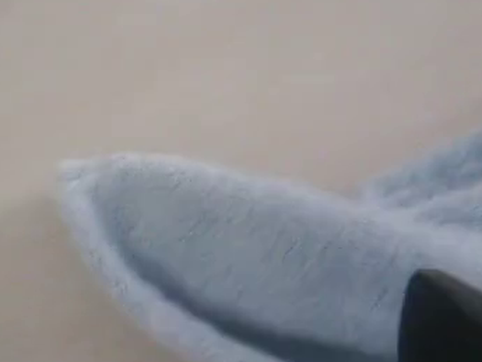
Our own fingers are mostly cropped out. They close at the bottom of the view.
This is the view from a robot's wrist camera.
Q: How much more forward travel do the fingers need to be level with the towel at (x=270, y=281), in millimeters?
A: 105 mm.
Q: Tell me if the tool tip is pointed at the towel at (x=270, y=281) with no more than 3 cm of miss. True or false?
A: False.
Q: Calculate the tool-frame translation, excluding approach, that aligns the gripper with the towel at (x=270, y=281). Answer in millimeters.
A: Right 30 mm, down 45 mm.
